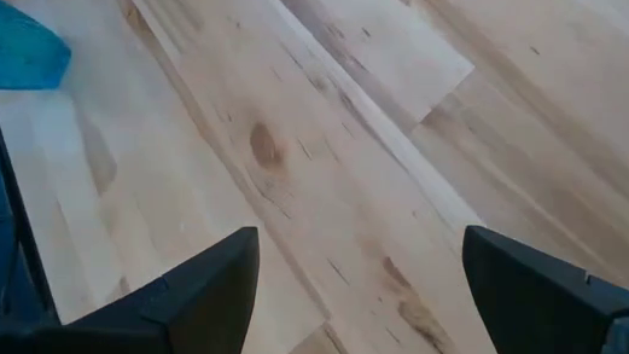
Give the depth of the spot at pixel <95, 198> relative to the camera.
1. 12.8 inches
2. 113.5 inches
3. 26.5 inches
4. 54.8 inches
1. 12.8 inches
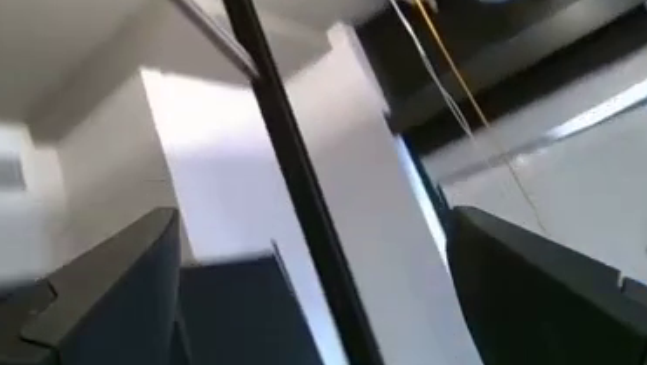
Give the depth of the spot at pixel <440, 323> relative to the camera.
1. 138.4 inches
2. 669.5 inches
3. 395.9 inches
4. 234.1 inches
1. 138.4 inches
